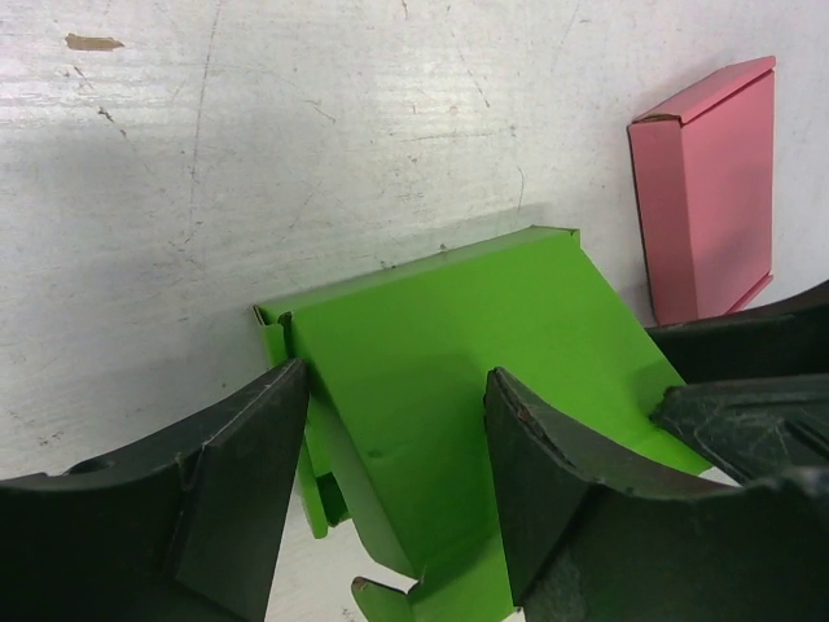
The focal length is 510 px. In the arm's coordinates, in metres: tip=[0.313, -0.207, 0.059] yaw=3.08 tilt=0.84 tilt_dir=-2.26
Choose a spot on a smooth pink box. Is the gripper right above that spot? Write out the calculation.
Smooth pink box: pixel (704, 145)
Spot straight below the gripper: (394, 375)
Offset right in the picture ≈ 0.179 m
Offset up in the picture ≈ 0.075 m
Picture right, in the arm's axes = (cos(yaw), sin(yaw)) = (cos(3.08), sin(3.08)) = (-0.998, 0.062)
Picture up, in the arm's axes = (-sin(yaw), cos(yaw)) = (-0.062, -0.998)
Move = offset right × picture right + offset up × picture up = 0.179 × (-0.998, 0.062) + 0.075 × (-0.062, -0.998) = (-0.183, -0.064) m
New position = tip + move = (0.313, -0.207) + (-0.183, -0.064) = (0.130, -0.271) m
Distance to move = √((-0.183)² + (-0.064)²) = 0.194 m
Lined up (within 0.02 m)? 0.194 ≥ 0.02, so no
